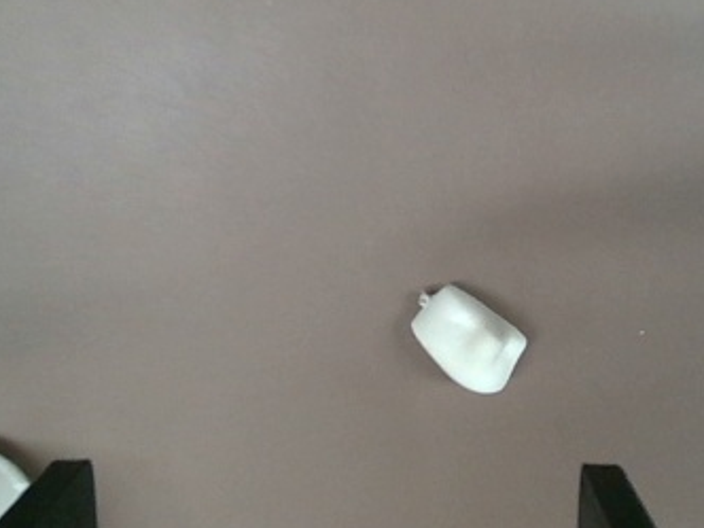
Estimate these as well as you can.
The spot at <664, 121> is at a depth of 44.2 cm.
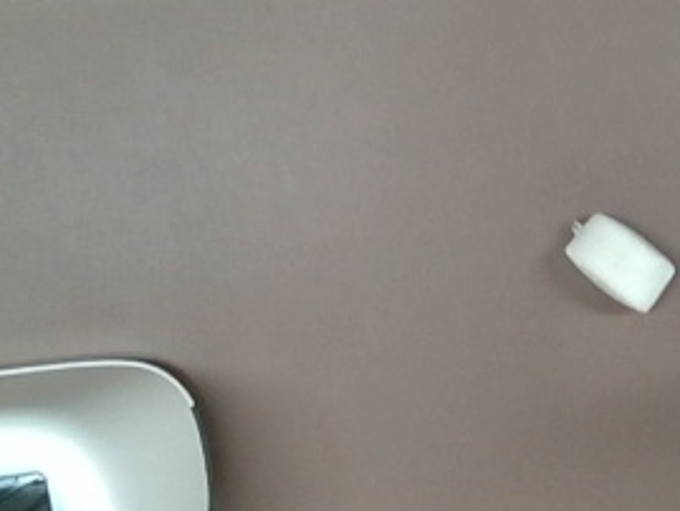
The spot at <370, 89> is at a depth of 61.3 cm.
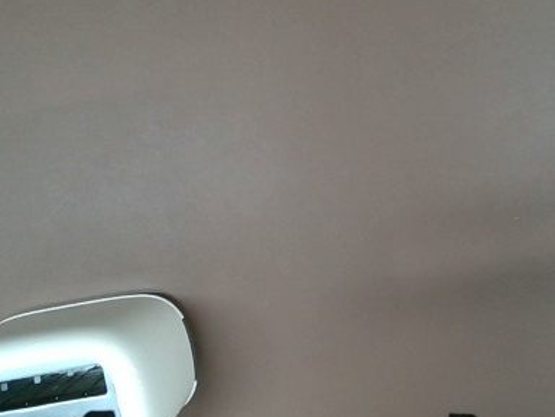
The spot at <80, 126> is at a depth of 62.5 cm.
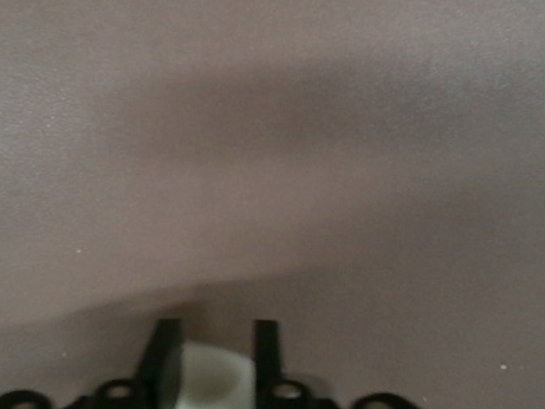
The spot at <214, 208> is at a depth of 18.7 cm.
